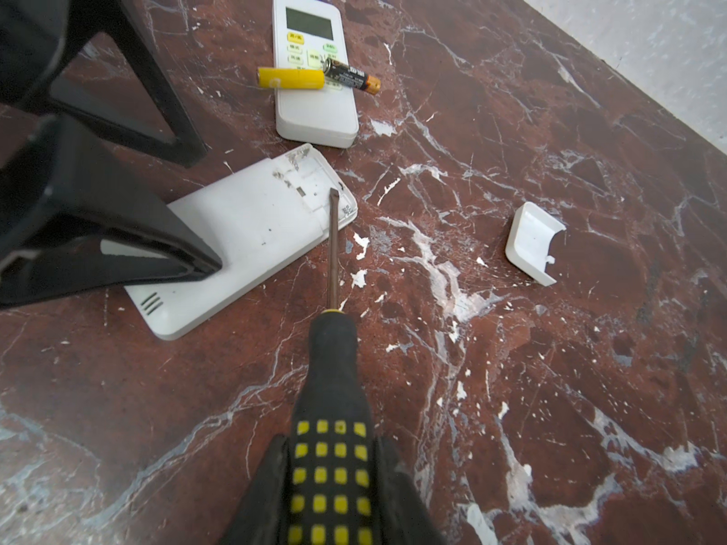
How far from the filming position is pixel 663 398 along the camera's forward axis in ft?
0.797

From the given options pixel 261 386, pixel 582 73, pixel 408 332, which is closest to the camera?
pixel 261 386

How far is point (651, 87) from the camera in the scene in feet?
1.601

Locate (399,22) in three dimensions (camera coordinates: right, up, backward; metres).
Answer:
(0.033, 0.232, -0.312)

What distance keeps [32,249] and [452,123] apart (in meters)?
0.289

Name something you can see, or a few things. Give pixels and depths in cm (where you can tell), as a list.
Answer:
- small white cover (532, 243): 24.6 cm
- black-and-yellow screwdriver (333, 377)

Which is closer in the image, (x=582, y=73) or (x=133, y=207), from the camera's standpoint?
(x=133, y=207)

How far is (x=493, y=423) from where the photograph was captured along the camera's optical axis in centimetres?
18.2

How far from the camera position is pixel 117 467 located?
10.8 centimetres

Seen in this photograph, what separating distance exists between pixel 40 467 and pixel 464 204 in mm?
268

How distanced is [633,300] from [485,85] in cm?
22.3

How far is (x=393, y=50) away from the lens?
29.0 centimetres

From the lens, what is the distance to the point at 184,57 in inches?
7.73

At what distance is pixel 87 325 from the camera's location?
0.121m

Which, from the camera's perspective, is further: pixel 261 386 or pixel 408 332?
pixel 408 332

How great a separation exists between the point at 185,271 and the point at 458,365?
0.504ft

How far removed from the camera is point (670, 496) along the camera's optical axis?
0.211 m

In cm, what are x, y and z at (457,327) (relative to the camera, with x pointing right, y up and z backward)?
(5.6, -3.2, -19.8)
